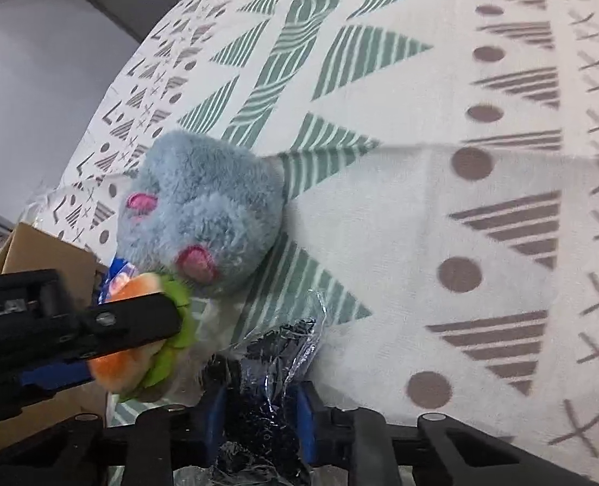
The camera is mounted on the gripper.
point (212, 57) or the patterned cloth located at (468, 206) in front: the patterned cloth located at (468, 206)
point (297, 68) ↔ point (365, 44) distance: 6 cm
